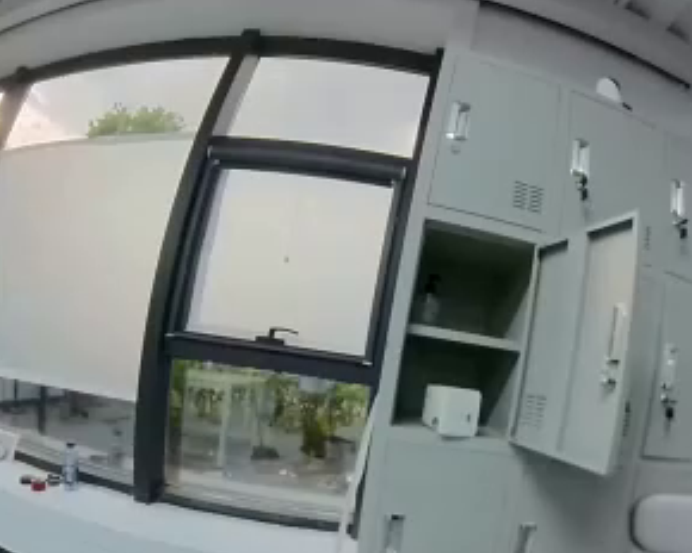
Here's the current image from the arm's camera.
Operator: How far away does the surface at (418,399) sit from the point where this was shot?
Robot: Looks like 3.3 feet.
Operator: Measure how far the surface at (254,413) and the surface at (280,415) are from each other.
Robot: Just about 0.4 feet.
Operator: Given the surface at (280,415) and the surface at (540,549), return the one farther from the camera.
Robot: The surface at (280,415) is further away.
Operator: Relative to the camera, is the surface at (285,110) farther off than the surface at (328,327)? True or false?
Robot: True.
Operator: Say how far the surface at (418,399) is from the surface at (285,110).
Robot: My estimate is 4.6 feet.
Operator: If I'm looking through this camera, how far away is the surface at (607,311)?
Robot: 1.6 feet, roughly.
